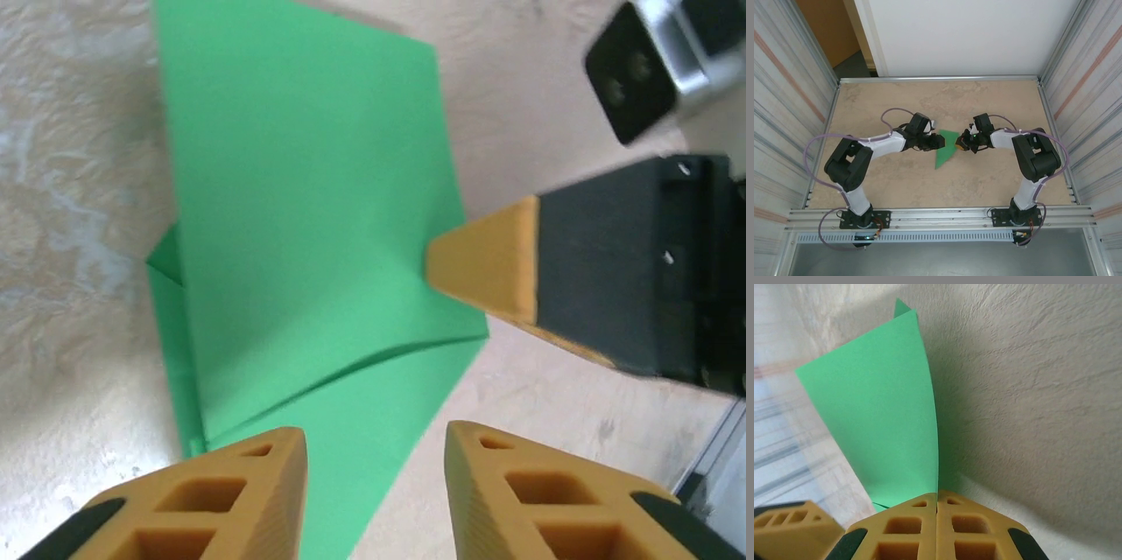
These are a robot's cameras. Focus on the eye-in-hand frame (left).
Laterally, the green paper located at (304, 222) lies away from the gripper tips by 1.9 cm left.
In the tool frame, the up-or-down offset from the tool line to the green paper located at (304, 222) is 2.9 cm up.
For the fingertips to be even with the green paper located at (304, 222), the arm must advance 5.5 cm.
